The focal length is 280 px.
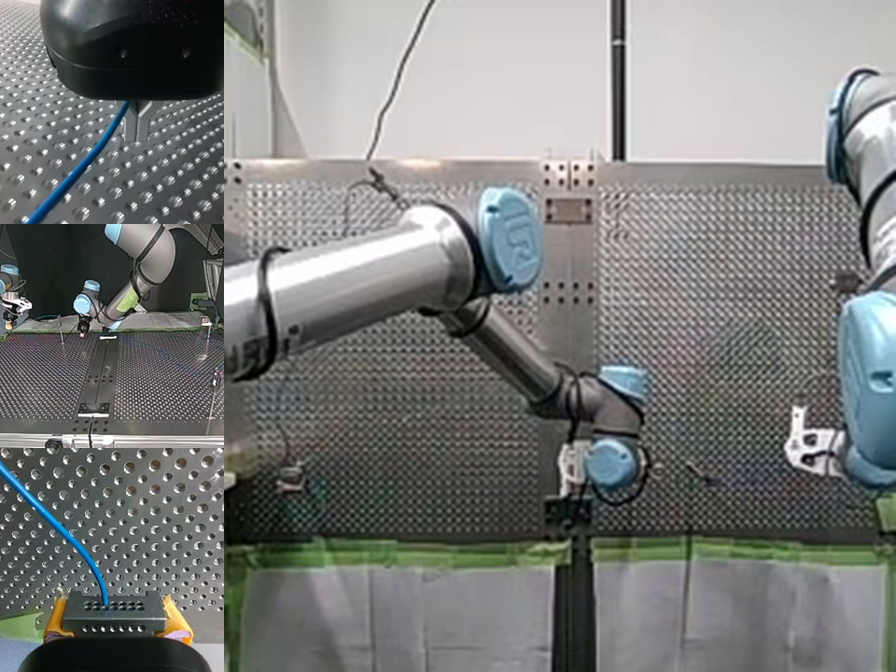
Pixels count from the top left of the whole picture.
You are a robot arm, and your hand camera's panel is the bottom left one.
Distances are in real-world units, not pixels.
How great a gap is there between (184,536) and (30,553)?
0.16m

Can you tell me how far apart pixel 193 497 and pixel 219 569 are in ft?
0.28

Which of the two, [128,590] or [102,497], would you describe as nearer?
[102,497]

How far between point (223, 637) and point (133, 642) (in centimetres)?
30.8

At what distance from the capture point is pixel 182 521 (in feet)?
0.84

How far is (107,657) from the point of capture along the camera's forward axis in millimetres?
83

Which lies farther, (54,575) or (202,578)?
(54,575)

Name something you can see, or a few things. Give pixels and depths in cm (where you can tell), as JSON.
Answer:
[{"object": "blue cable", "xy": [53, 522]}, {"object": "connector", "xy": [114, 612], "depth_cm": 12.3}]

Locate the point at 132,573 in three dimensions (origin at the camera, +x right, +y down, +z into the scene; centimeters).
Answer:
(2.2, 1.5, 30.5)

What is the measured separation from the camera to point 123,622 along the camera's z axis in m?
0.12

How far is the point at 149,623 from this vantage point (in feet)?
0.39

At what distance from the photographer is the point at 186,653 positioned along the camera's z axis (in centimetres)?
8.6

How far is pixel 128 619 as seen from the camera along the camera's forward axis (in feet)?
0.39

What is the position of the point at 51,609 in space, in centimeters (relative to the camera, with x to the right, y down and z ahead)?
(-7.7, 6.3, 35.9)

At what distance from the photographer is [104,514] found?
262 mm

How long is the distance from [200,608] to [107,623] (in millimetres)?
237

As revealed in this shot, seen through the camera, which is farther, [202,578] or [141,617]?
[202,578]

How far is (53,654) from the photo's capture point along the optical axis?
0.09m
